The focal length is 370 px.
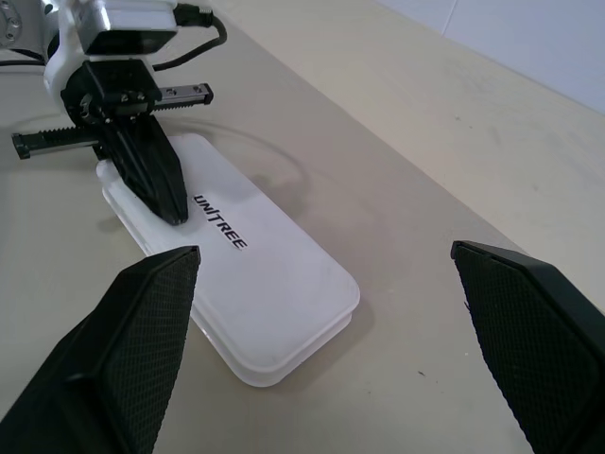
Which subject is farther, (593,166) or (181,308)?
(593,166)

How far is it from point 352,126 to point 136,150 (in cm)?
25.4

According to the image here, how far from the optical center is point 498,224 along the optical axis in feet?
1.104

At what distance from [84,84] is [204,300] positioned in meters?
0.149

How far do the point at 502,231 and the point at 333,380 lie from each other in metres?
0.218

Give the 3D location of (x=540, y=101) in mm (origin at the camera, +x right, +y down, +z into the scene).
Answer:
(361, -187, 546)

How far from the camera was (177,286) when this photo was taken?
0.285 feet

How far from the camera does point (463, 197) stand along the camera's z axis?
35.9cm

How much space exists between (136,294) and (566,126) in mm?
603

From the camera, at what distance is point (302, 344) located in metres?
0.213

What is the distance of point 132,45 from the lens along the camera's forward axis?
0.713 feet

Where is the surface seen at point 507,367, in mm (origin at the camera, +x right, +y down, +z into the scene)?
(44, 29, 77)

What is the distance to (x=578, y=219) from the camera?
356 millimetres

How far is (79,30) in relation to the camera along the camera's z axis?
8.15 inches

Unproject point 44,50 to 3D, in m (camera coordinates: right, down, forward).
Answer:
(-0.167, -0.118, 0.245)

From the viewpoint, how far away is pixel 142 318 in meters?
0.067

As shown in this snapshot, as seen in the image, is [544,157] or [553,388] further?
[544,157]

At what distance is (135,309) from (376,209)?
271 millimetres

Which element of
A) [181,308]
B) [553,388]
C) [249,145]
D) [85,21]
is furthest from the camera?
[249,145]

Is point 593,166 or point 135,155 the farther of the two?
point 593,166

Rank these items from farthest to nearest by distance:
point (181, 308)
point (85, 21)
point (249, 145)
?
1. point (249, 145)
2. point (85, 21)
3. point (181, 308)

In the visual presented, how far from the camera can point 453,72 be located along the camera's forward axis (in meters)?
0.575
